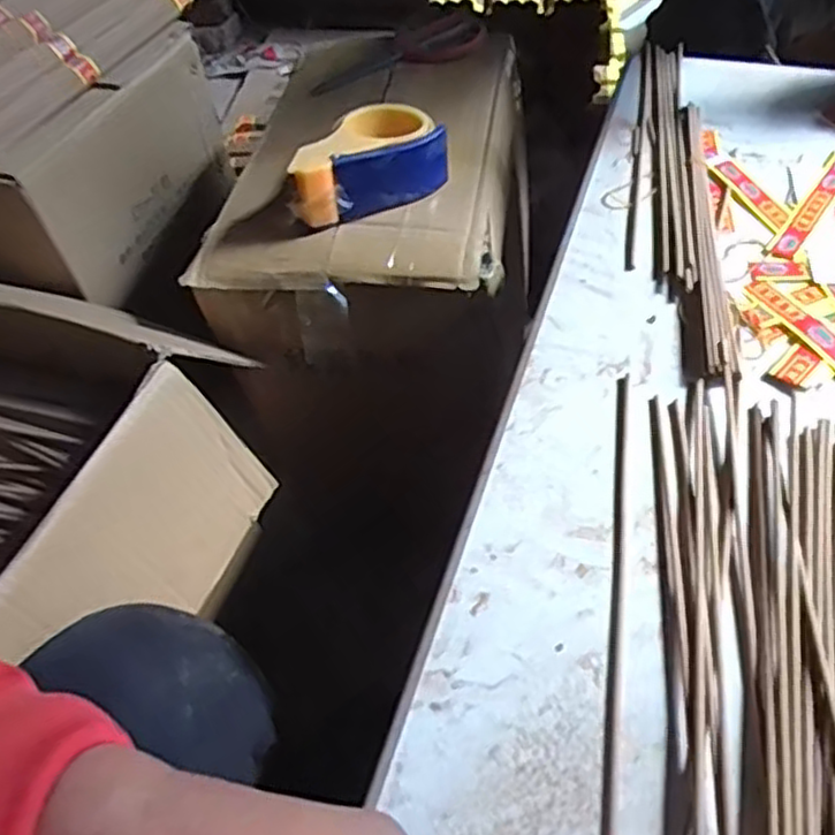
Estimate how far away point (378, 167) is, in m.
0.697
